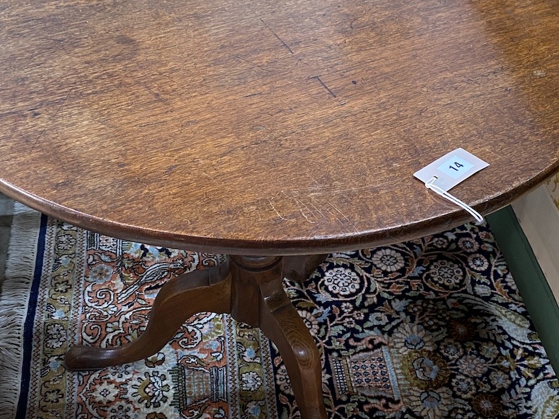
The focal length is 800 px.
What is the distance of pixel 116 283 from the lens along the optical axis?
145 cm

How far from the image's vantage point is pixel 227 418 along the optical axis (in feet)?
4.11

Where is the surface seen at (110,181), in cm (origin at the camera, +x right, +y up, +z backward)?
(-16, 3, -74)

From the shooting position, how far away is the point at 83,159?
756mm

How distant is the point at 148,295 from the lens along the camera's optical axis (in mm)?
1431

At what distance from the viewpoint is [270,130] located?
80 centimetres

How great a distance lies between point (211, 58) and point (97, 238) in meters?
0.74

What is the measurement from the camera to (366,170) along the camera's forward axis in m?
0.76

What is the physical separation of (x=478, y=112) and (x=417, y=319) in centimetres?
65

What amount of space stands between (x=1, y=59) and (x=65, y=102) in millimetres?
116

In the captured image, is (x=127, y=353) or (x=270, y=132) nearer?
(x=270, y=132)

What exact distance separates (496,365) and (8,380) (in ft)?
2.62

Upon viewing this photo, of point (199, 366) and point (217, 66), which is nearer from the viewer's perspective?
point (217, 66)

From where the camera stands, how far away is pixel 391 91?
33.6 inches

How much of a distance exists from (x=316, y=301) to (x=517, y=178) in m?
0.72

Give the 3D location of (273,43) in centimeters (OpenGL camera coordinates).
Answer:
(-1, 19, -92)

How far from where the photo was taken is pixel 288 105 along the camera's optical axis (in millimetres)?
831

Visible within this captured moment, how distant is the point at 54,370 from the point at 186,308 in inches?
10.6

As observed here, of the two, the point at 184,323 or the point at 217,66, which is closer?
the point at 217,66

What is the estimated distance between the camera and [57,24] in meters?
0.93

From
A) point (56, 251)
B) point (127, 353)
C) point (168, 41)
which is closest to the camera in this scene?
point (168, 41)

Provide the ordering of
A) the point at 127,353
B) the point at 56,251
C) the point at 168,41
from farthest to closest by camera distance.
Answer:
the point at 56,251 → the point at 127,353 → the point at 168,41

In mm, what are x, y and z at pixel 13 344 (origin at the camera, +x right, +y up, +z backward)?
(-446, -225, -1337)
